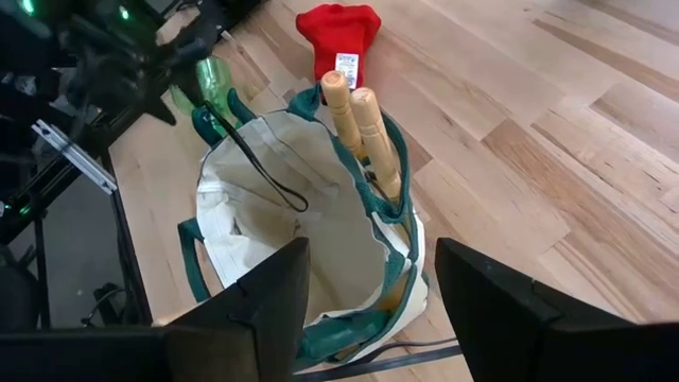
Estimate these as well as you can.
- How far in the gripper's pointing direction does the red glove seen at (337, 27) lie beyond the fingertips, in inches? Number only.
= 14.2
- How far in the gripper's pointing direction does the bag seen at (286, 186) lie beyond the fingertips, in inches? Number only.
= 9.8
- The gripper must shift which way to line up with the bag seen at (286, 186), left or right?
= left
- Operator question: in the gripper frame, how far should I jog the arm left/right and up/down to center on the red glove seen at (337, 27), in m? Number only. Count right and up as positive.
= [-0.021, 0.096]
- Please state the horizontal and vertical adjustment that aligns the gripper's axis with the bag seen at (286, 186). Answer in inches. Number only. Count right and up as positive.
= [-2.9, -2.7]
